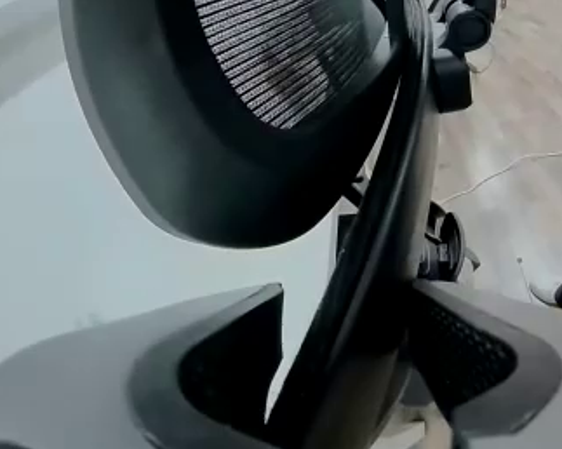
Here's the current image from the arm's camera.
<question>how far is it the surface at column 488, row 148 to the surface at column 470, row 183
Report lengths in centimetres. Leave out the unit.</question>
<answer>25.3</answer>
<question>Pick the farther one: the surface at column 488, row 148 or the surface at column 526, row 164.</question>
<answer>surface at column 488, row 148</answer>
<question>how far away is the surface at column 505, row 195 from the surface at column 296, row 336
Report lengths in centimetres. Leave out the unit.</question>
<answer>117.4</answer>
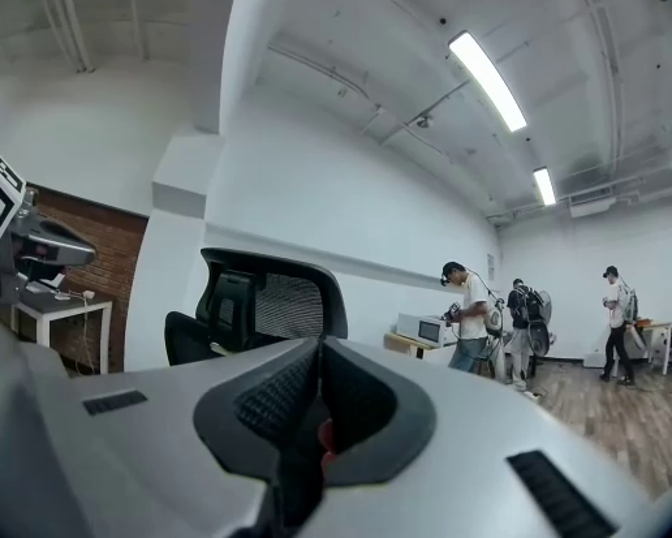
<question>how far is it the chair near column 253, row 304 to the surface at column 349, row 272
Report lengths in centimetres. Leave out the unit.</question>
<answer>185.7</answer>
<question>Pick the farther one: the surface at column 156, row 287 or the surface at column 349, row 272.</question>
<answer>surface at column 349, row 272</answer>
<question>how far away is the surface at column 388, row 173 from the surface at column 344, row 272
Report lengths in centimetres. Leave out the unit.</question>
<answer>144.7</answer>
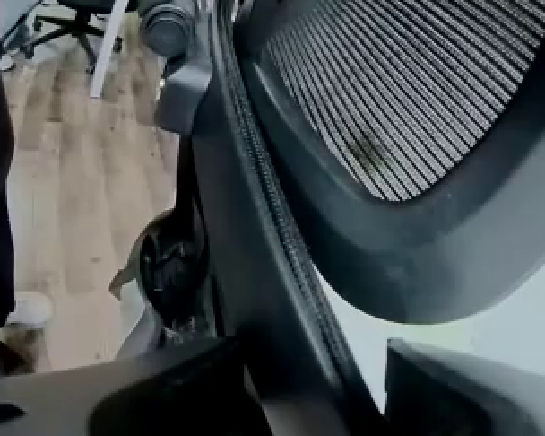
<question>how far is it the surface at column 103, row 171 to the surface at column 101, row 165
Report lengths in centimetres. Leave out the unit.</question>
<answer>3.3</answer>
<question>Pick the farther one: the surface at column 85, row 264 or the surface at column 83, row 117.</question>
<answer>surface at column 83, row 117</answer>
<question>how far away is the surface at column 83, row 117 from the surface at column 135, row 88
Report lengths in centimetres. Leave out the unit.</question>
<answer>44.7</answer>
